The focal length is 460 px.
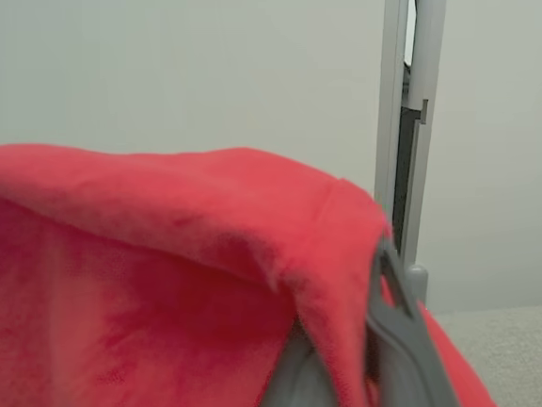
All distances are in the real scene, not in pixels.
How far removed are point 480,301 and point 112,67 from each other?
2.086ft

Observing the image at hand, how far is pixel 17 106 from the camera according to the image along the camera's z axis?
2.023 ft

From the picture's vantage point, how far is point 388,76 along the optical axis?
593 millimetres

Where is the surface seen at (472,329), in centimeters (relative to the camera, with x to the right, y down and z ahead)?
(17.7, 11.2, 38.1)

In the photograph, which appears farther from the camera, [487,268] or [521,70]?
[487,268]

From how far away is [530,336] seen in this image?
1.159 feet

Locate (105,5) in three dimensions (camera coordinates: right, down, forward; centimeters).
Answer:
(-18.4, -22.4, 57.3)

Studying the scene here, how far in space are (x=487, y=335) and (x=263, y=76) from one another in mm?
406

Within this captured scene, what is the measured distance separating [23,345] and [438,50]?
1.914 ft

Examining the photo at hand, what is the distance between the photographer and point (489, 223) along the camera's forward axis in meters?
0.666

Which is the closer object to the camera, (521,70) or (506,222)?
(521,70)

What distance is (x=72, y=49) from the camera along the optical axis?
0.591 m

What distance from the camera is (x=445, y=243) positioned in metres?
0.681

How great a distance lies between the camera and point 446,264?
0.694 m

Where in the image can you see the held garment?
[94,313]

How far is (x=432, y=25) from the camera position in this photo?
56.6cm

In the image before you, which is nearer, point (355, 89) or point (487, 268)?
point (355, 89)

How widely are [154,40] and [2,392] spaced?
52.9 cm
